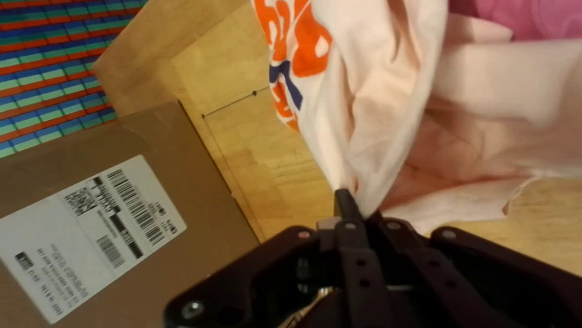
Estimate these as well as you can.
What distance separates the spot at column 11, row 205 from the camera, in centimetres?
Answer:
That's 30 cm.
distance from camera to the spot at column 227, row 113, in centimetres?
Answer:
40 cm from the camera.
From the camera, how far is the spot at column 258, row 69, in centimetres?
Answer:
The spot at column 258, row 69 sits about 34 cm away.
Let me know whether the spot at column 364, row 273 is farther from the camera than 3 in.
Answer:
yes
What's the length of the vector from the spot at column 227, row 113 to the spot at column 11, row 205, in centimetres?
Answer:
Straight line: 22 cm.
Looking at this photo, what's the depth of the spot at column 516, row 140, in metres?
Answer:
Close to 0.18 m.
